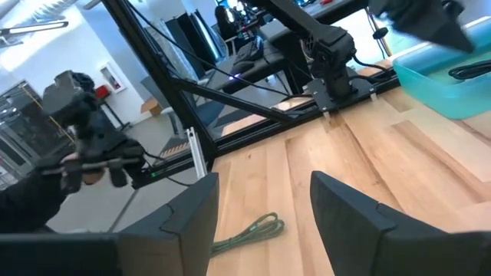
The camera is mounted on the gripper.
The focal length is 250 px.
> Tell the distance of the fingers tips to the teal bin at (457,98). Roughly is fine.
approx. 16 inches
